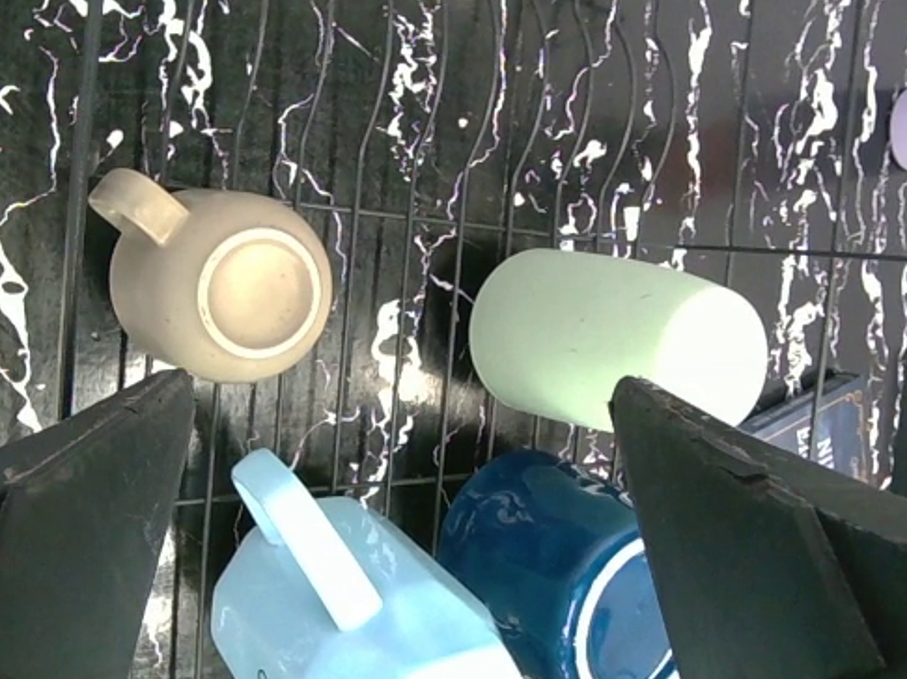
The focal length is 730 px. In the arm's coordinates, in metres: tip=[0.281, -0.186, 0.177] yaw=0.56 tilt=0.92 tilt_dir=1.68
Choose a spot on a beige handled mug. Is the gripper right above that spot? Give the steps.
Beige handled mug: at (219, 273)
Spot straight below the gripper: (268, 338)
Gap right in the image: about -0.016 m
Gap up in the image: about 0.020 m
Image right, in the arm's axes = (cos(yaw), sin(yaw)) = (cos(0.56), sin(0.56)) = (0.847, 0.531)
Image up, in the arm's axes = (-sin(yaw), cos(yaw)) = (-0.531, 0.847)
Move = gap right * image right + gap up * image up = -0.016 * (0.847, 0.531) + 0.020 * (-0.531, 0.847) = (-0.024, 0.008) m
New position = tip + move = (0.281, -0.186) + (-0.024, 0.008) = (0.257, -0.178) m
Distance to move = sqrt((-0.024)^2 + 0.008^2) = 0.025 m
Lined up (within 0.02 m)? 0.025 >= 0.02, so no
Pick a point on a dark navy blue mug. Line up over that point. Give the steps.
Dark navy blue mug: at (538, 538)
Spot straight below the gripper: (268, 338)
Gap right in the image: about 0.110 m
Gap up in the image: about -0.084 m
Image right, in the arm's axes = (cos(yaw), sin(yaw)) = (cos(0.56), sin(0.56)) = (0.847, 0.531)
Image up, in the arm's axes = (-sin(yaw), cos(yaw)) = (-0.531, 0.847)
Move = gap right * image right + gap up * image up = 0.110 * (0.847, 0.531) + (-0.084) * (-0.531, 0.847) = (0.138, -0.013) m
New position = tip + move = (0.281, -0.186) + (0.138, -0.013) = (0.419, -0.199) m
Distance to move = sqrt(0.138^2 + (-0.013)^2) = 0.139 m
Lined up before moving (within 0.02 m)? 0.139 >= 0.02, so no
